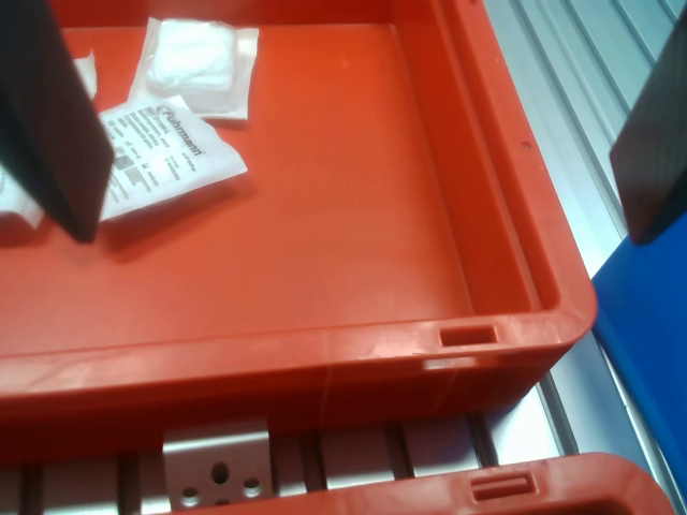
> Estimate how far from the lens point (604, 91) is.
~446 millimetres.
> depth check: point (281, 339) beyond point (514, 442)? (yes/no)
No.
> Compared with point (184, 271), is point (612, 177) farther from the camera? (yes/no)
Yes.
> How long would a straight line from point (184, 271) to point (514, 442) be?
~182 millimetres.
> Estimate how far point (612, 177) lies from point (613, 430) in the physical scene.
~161 millimetres.
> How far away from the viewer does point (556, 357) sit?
~260 millimetres.
